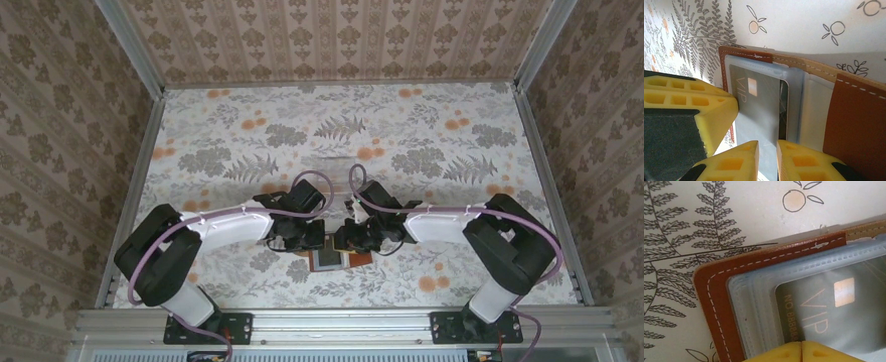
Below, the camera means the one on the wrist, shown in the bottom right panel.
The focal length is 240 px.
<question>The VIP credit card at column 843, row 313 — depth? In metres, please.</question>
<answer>The camera sees the VIP credit card at column 843, row 313 at a depth of 0.096 m.</answer>
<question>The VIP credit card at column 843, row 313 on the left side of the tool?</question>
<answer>No.</answer>
